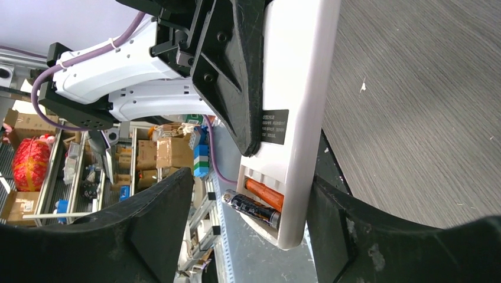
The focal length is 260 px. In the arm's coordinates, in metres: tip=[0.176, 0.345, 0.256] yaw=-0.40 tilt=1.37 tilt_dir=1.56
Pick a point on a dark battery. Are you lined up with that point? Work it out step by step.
Dark battery: pixel (244, 204)
Where the gripper would land if it went straight down: (248, 171)
Error right in the picture ≈ 0.001 m
Error up in the picture ≈ -0.019 m
Picture right, in the arm's axes = (cos(yaw), sin(yaw)) = (cos(-0.40), sin(-0.40)) = (0.921, -0.389)
Picture up, in the arm's axes = (-sin(yaw), cos(yaw)) = (0.389, 0.921)
Move = error right * picture right + error up * picture up = 0.001 * (0.921, -0.389) + (-0.019) * (0.389, 0.921) = (-0.006, -0.018) m
New position = tip + move = (0.176, 0.345) + (-0.006, -0.018) = (0.170, 0.327) m
Distance to move = sqrt((-0.006)^2 + (-0.018)^2) = 0.019 m
Lined up (within 0.02 m)? 0.019 < 0.02, so yes
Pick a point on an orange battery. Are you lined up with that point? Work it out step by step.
Orange battery: pixel (266, 194)
Where the gripper would land if it went straight down: (248, 171)
Error right in the picture ≈ 0.019 m
Error up in the picture ≈ -0.014 m
Picture right, in the arm's axes = (cos(yaw), sin(yaw)) = (cos(-0.40), sin(-0.40)) = (0.921, -0.389)
Picture up, in the arm's axes = (-sin(yaw), cos(yaw)) = (0.389, 0.921)
Move = error right * picture right + error up * picture up = 0.019 * (0.921, -0.389) + (-0.014) * (0.389, 0.921) = (0.012, -0.020) m
New position = tip + move = (0.176, 0.345) + (0.012, -0.020) = (0.188, 0.325) m
Distance to move = sqrt(0.012^2 + (-0.020)^2) = 0.023 m
Lined up (within 0.02 m)? 0.023 >= 0.02, so no
